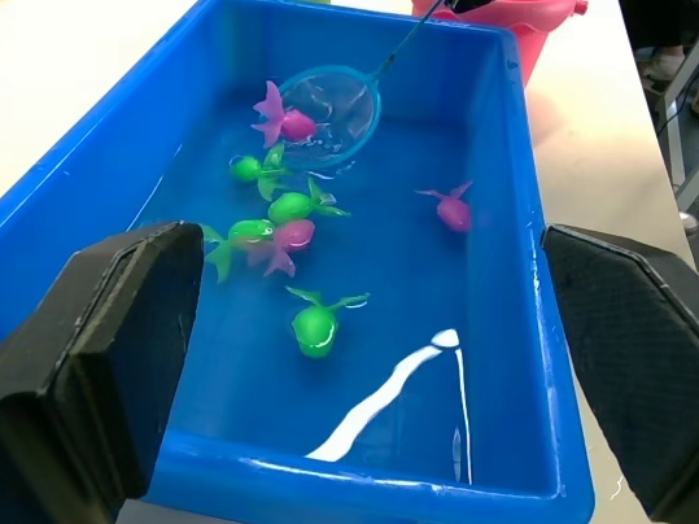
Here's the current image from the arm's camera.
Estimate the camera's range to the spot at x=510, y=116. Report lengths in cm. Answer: 24.8 centimeters
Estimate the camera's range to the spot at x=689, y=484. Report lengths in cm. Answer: 6.3 centimeters
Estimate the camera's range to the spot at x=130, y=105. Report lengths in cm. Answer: 23.9 centimeters
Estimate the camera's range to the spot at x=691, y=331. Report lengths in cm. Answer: 6.1 centimeters
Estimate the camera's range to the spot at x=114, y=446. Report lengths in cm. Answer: 6.4 centimeters
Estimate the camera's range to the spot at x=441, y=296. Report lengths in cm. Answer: 25.0 centimeters
